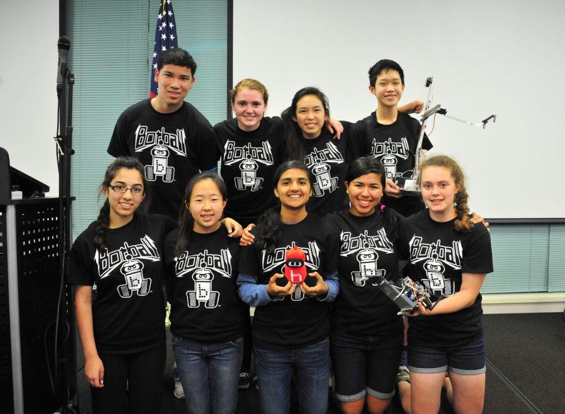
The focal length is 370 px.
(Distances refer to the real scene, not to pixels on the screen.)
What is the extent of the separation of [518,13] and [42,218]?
4813mm

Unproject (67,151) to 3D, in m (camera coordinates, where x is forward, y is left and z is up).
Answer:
(1.83, 1.06, 0.27)

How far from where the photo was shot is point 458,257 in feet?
6.12

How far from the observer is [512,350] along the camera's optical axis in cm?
324

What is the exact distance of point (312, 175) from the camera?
2.30 metres

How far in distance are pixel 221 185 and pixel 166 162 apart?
54cm

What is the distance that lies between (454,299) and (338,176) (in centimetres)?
97

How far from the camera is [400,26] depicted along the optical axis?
394 cm

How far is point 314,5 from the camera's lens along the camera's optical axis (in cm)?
389

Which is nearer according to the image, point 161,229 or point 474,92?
point 161,229

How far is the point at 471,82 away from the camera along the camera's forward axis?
13.2 feet

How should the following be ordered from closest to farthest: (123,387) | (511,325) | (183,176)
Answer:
(123,387)
(183,176)
(511,325)

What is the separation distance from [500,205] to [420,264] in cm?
283

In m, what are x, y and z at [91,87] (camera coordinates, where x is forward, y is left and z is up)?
(4.11, 2.11, 1.32)

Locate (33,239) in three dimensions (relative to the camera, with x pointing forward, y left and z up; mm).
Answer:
(1924, 1288, -169)

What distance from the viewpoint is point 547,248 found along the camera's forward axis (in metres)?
4.23

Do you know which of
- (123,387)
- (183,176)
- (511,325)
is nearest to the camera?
(123,387)

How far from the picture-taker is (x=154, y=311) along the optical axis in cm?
181

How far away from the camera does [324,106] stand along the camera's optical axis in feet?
7.49

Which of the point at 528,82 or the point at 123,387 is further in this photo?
the point at 528,82

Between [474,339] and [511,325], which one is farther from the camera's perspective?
[511,325]

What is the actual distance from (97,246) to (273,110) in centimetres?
268

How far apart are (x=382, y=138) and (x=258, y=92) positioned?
0.87 metres
